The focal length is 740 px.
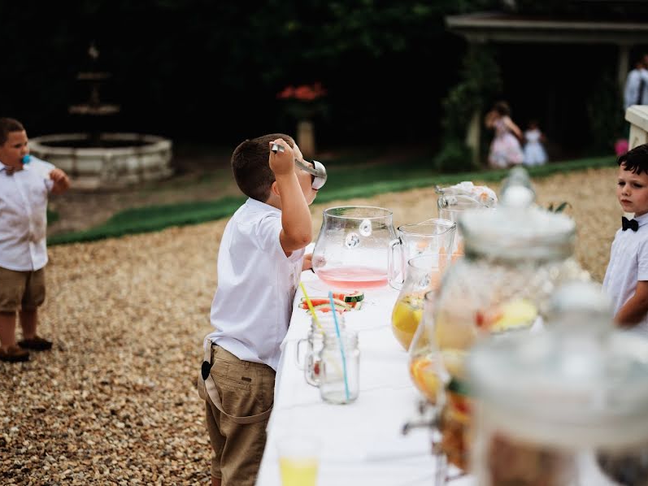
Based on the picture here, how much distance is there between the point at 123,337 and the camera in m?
5.52

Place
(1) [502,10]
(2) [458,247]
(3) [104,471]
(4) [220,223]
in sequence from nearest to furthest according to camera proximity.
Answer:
(2) [458,247], (3) [104,471], (4) [220,223], (1) [502,10]

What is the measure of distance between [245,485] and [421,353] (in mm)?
1081

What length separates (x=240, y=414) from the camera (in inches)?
103

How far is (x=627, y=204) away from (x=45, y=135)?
17.8 meters

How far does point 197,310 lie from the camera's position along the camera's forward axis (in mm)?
6129

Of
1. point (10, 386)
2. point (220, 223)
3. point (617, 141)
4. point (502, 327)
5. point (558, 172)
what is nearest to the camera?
point (502, 327)

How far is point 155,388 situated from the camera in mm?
4613

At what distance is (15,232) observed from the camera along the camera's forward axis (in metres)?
4.82

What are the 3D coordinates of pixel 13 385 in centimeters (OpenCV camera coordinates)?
(-192, 88, 459)

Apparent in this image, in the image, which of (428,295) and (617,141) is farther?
(617,141)

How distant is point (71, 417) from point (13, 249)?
129cm

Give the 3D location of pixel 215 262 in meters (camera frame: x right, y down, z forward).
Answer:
(-1.10, 0.20, 7.49)

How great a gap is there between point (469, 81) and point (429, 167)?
1.74 metres

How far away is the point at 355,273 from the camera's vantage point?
2.80 meters

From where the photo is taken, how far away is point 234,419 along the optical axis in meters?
2.61

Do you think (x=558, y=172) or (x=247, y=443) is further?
(x=558, y=172)

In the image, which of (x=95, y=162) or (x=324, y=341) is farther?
(x=95, y=162)

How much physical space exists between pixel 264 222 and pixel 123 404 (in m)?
2.32

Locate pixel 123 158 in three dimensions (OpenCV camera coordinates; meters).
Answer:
(-3.48, -1.47, 12.88)

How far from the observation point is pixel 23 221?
4850mm

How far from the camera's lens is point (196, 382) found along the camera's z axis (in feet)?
15.5

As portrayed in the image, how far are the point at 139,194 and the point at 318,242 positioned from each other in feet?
32.4
